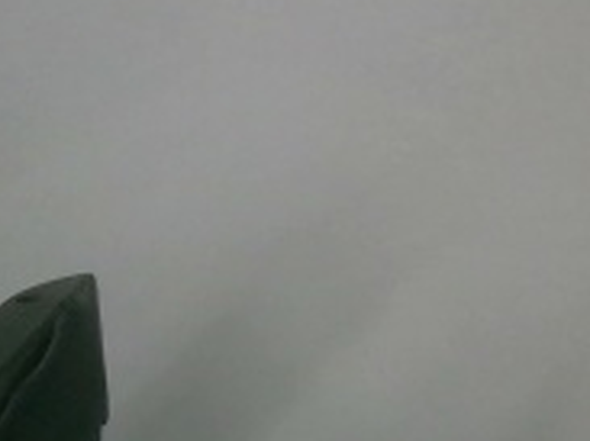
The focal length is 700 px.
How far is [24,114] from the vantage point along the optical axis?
160 millimetres

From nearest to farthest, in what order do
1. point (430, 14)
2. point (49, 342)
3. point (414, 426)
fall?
point (49, 342)
point (414, 426)
point (430, 14)

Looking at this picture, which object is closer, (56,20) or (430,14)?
(56,20)

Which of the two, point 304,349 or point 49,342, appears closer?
point 49,342

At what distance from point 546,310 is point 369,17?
3.60 inches

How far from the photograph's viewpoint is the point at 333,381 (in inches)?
5.94

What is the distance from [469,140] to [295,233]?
5.7cm

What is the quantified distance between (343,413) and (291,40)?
0.10 metres

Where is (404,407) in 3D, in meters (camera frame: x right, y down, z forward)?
(0.024, 0.041, 0.152)

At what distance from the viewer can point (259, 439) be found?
142mm

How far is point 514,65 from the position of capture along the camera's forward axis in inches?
7.92

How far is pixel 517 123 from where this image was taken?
0.633ft

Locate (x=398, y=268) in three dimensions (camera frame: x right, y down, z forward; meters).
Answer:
(0.025, 0.012, 0.166)

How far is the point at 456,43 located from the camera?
0.655ft

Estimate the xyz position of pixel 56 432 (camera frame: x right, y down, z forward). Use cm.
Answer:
(-2.8, 2.5, 7.9)

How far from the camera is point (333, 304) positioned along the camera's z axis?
158mm

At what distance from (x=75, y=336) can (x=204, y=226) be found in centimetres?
7.4

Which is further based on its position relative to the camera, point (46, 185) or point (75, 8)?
point (75, 8)

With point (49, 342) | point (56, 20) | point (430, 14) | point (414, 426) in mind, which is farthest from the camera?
point (430, 14)

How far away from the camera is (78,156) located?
0.16 metres

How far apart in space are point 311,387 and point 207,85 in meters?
0.08

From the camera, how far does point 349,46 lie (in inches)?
7.48

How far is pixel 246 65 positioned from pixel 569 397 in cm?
11.3
